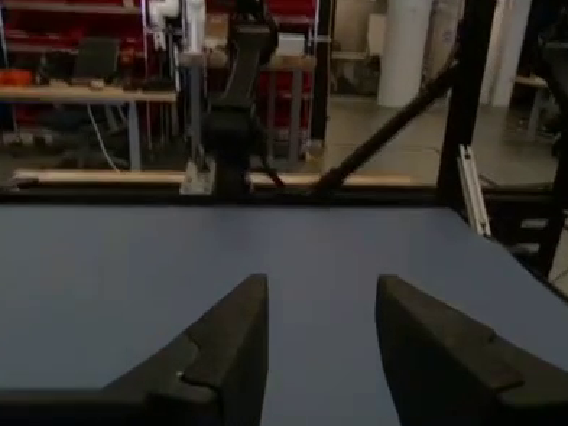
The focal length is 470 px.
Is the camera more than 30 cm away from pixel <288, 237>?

yes

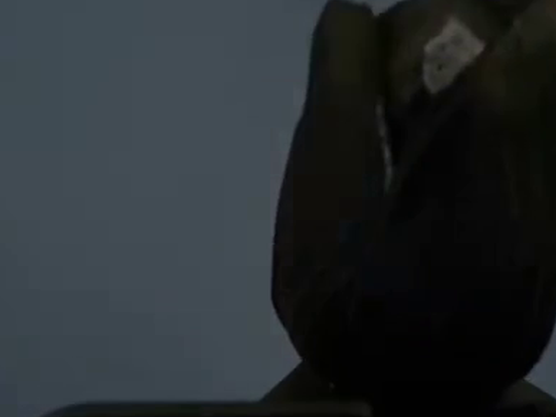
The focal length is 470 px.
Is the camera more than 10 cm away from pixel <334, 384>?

no

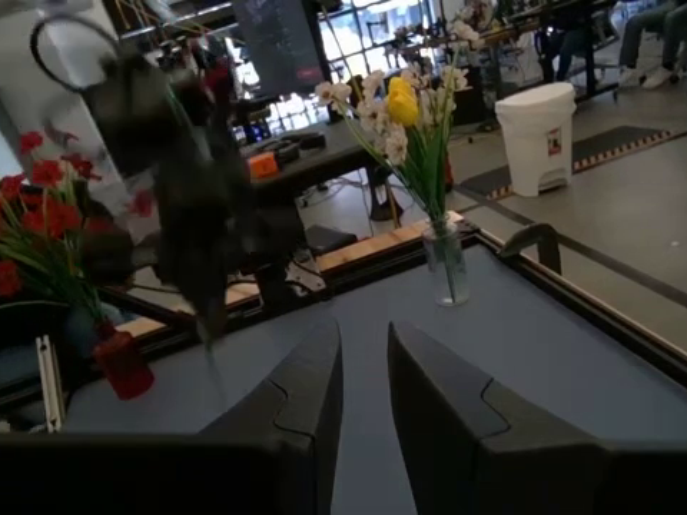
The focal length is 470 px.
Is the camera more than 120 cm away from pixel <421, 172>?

no

